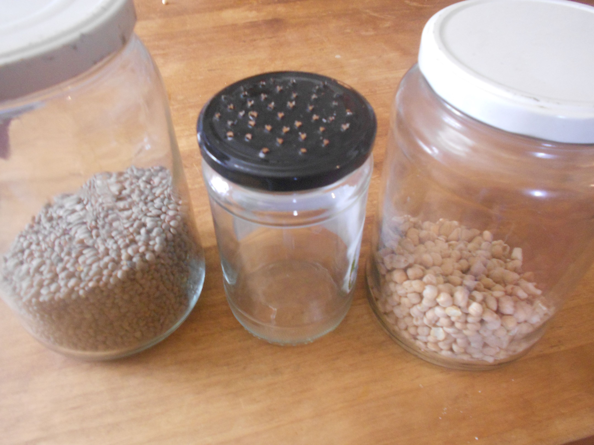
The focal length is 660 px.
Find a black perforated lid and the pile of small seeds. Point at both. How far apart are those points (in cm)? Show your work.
Black perforated lid: pixel (286, 132), depth ≈ 31.0 cm
Pile of small seeds: pixel (456, 292), depth ≈ 35.4 cm
Difference across the image ≈ 12.2 cm
Depth difference = 35.4 − 31.0 = 4.4 cm
Distance = √(difference across the image² + depth difference²) = √(12.2² + 4.4²) = 13.0 cm
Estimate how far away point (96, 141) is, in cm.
33.8
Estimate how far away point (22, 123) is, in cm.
31.2
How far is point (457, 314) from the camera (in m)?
0.35
